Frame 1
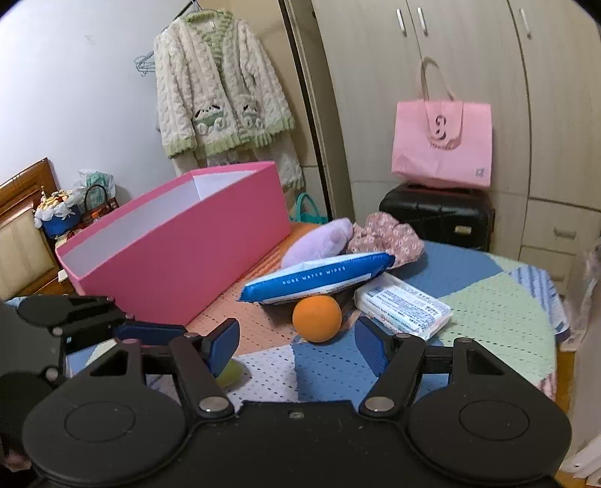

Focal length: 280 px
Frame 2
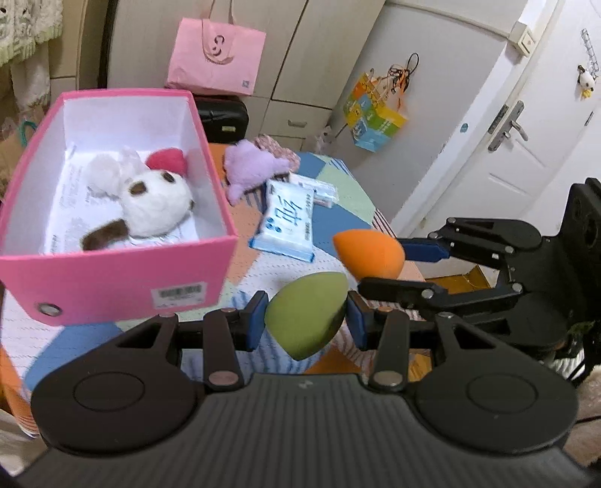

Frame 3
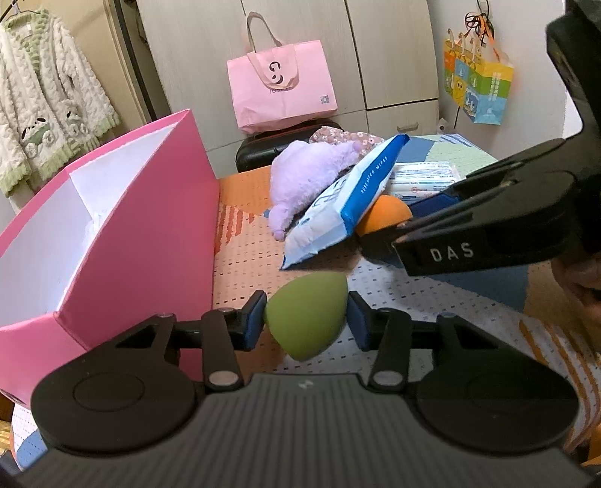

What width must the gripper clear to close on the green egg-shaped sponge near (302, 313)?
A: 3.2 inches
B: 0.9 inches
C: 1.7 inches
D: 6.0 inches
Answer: C
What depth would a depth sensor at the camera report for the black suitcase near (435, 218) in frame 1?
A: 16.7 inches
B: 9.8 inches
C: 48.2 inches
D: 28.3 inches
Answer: D
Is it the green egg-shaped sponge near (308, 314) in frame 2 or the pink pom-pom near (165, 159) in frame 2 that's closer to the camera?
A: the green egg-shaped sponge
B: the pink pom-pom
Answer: A
